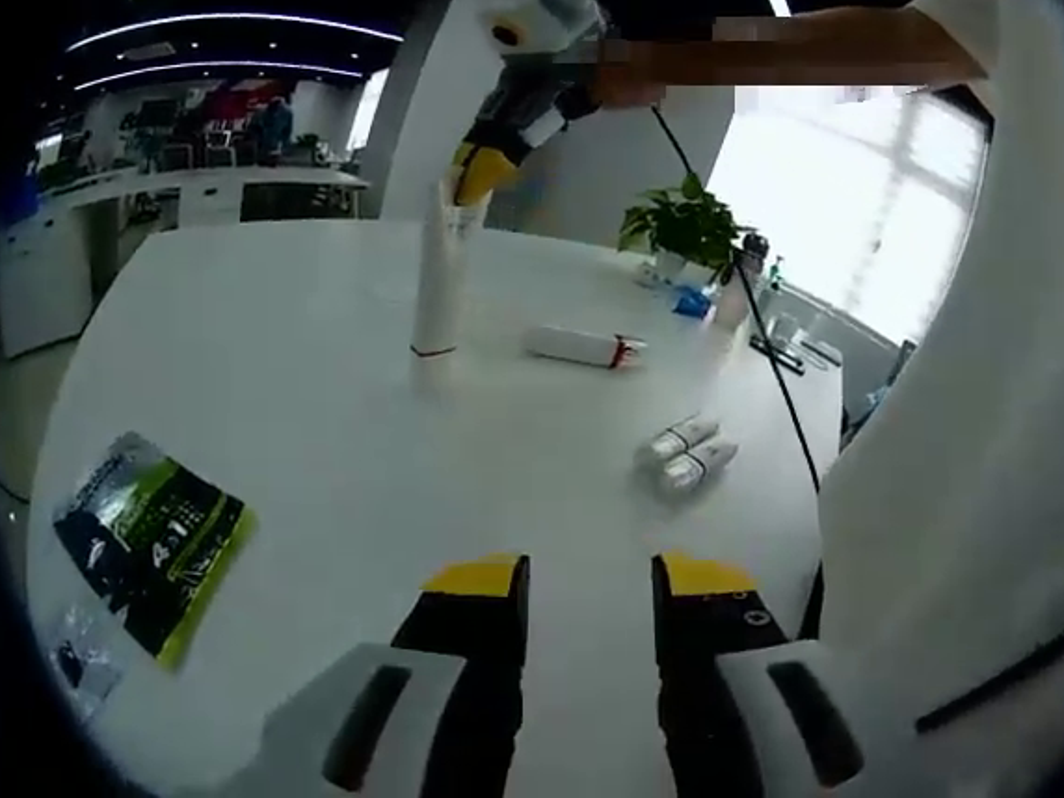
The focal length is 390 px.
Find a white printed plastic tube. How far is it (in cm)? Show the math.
Position in the image: (560, 343)
Opposite edges: (525, 340), (640, 354)
Apparent size = √((640 − 525)² + (354 − 340)²) = 116 px
True size ≈ 14.9 cm
Depth = focal length × true size / apparent size = 390 × 14.9 / 116 = 50.1 cm
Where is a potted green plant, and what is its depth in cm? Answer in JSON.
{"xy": [685, 226], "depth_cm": 103.9}
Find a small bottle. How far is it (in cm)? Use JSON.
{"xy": [692, 430], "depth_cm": 35.8}
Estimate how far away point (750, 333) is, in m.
1.061
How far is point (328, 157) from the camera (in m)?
3.371
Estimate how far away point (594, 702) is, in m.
0.143
